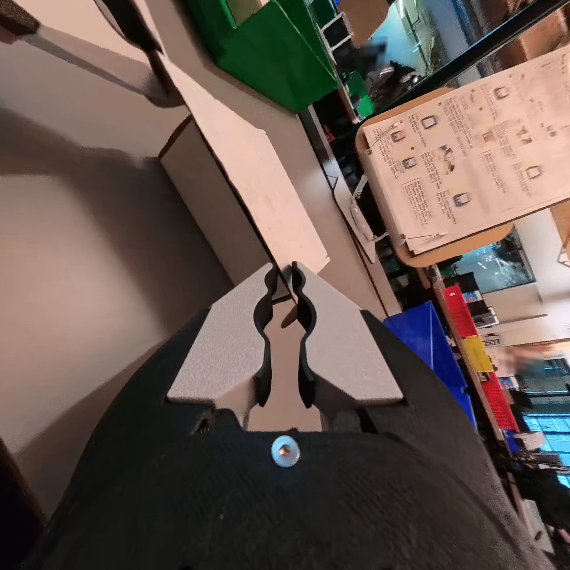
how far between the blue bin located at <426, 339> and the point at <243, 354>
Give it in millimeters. approx 378 millimeters
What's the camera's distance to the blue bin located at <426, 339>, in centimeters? I'd estimate 36.9 centimeters.
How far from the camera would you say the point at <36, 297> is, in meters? Estimated at 0.116 meters.
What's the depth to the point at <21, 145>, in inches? Around 5.2 inches.
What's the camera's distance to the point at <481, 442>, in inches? The camera is 2.2 inches from the point at <481, 442>.
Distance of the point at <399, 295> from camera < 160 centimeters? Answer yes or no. no
